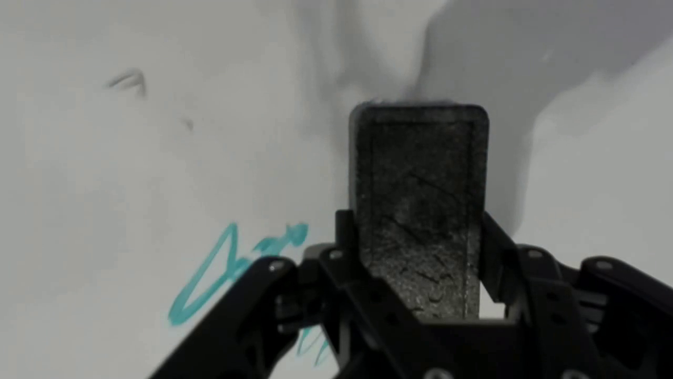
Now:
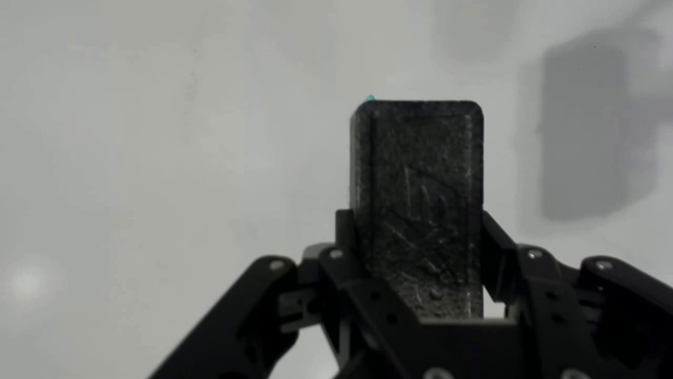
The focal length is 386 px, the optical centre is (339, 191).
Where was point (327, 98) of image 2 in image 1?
hidden
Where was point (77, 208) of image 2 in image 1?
out of view
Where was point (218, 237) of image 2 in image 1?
out of view
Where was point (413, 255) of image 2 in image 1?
moved
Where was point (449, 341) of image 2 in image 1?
on the gripper
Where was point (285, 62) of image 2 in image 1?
hidden
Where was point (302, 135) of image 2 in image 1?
hidden
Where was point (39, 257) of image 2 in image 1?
out of view
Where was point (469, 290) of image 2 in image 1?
moved
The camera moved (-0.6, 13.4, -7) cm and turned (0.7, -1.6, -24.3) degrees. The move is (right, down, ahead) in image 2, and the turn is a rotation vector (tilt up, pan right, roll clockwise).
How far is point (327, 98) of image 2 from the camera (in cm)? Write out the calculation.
Match in image 1: hidden, so can't triangulate
Estimated depth ≈ 30.2 cm
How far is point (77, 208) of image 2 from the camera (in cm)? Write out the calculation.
Match in image 1: out of view, so can't triangulate
Estimated depth ≈ 29.0 cm
